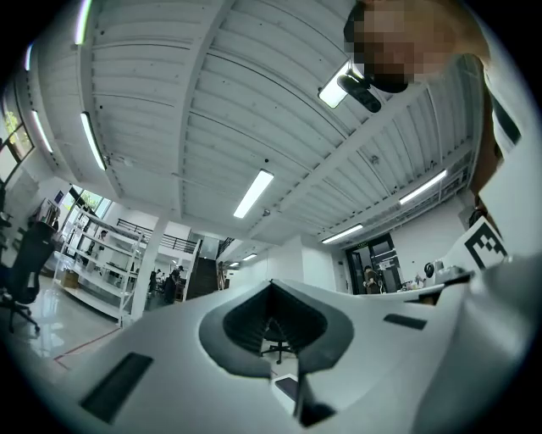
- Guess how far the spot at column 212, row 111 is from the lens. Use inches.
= 48.6
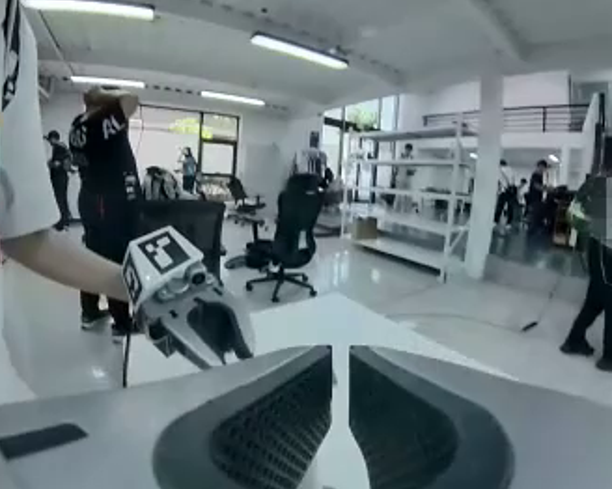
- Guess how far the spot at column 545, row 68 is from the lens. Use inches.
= 82.4
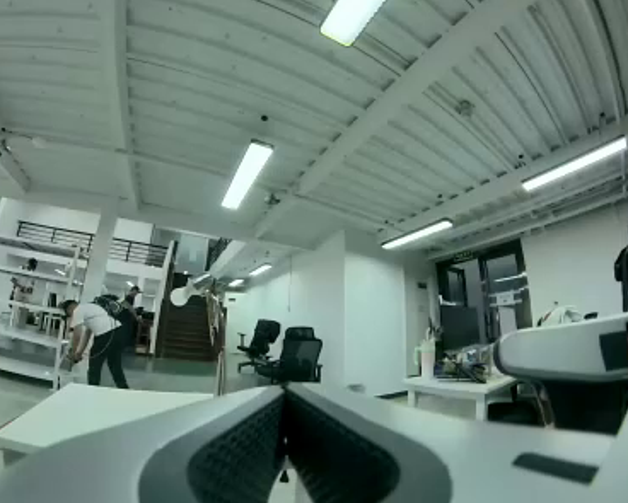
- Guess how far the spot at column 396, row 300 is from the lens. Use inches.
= 188.7
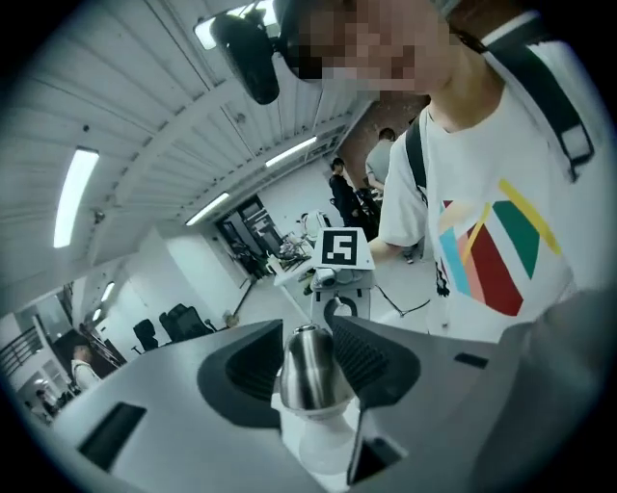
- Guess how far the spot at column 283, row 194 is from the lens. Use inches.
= 187.7
